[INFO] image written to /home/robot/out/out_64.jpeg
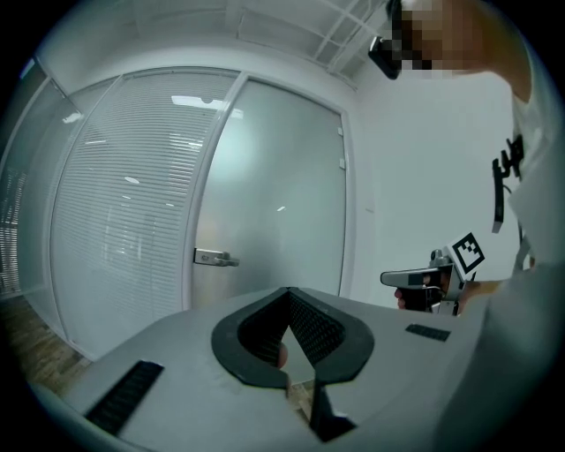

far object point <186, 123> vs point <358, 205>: Point <358, 205>
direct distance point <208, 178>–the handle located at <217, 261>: 0.398 meters
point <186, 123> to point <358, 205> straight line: 1.143 meters
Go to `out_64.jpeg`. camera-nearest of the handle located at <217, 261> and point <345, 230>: The handle located at <217, 261>
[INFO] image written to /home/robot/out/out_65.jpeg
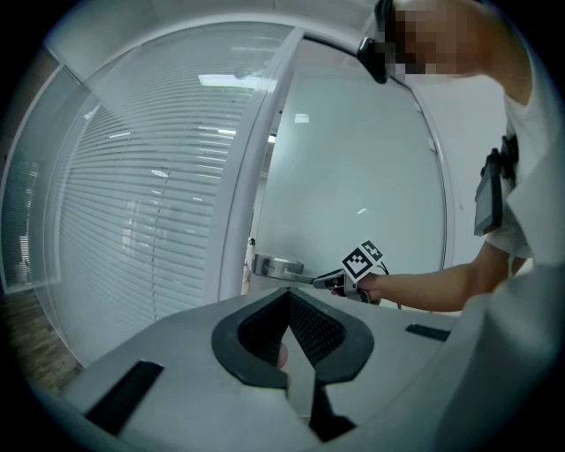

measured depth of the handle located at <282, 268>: 0.315 meters
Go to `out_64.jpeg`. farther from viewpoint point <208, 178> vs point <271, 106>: Point <271, 106>
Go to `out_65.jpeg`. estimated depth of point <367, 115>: 0.369 meters
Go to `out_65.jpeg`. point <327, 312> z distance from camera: 0.066 meters
